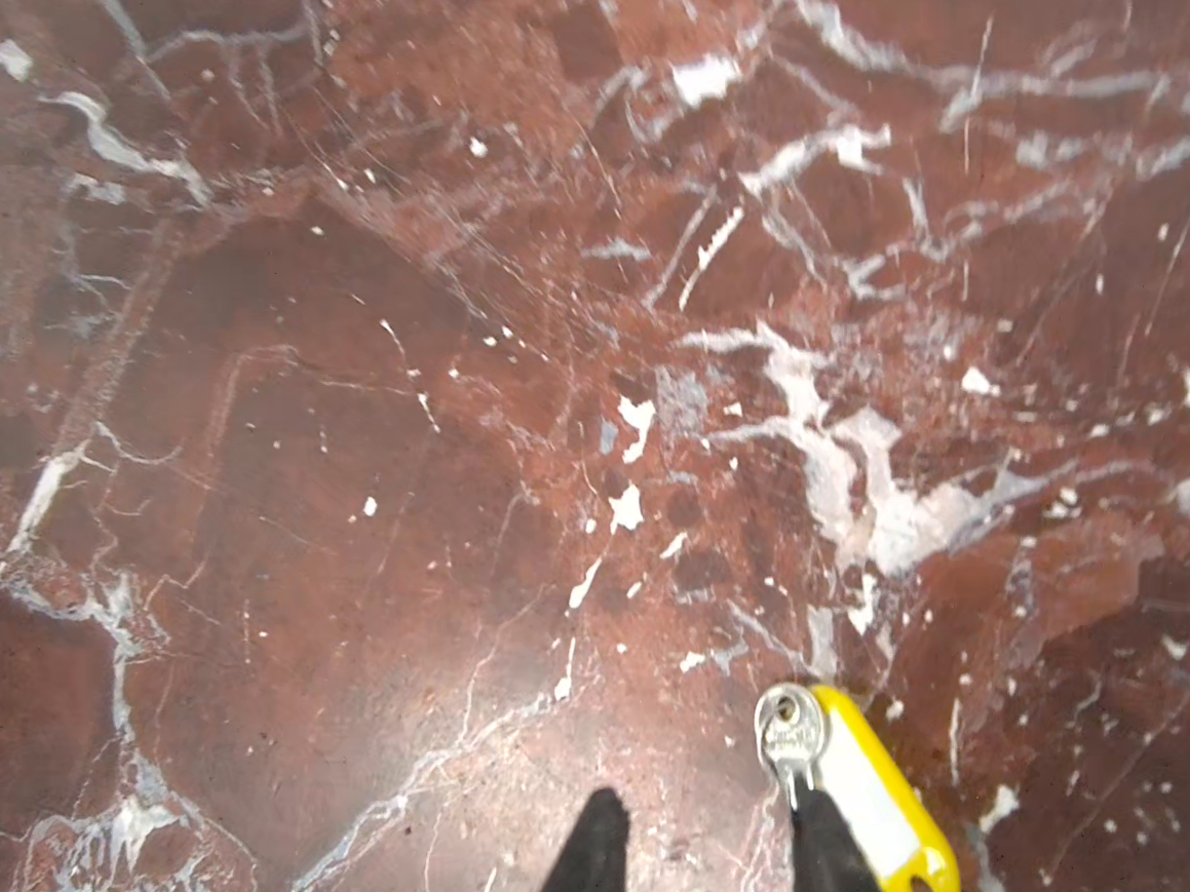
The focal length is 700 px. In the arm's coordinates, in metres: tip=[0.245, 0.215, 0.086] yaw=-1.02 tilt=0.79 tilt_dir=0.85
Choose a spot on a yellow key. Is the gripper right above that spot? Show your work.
Yellow key: at (872, 807)
Spot straight below the gripper: (785, 744)
Error right in the picture ≈ 0.019 m
Error up in the picture ≈ -0.011 m
Picture right, in the arm's axes = (cos(yaw), sin(yaw)) = (cos(-1.02), sin(-1.02)) = (0.523, -0.852)
Picture up, in the arm's axes = (-sin(yaw), cos(yaw)) = (0.852, 0.523)
Move = error right × picture right + error up × picture up = 0.019 × (0.523, -0.852) + (-0.011) × (0.852, 0.523) = (0.001, -0.022) m
New position = tip + move = (0.245, 0.215) + (0.001, -0.022) = (0.246, 0.193) m
Length of the move = √(0.001² + (-0.022)²) = 0.022 m
Lined up (within 0.02 m)? 0.022 ≥ 0.02, so no
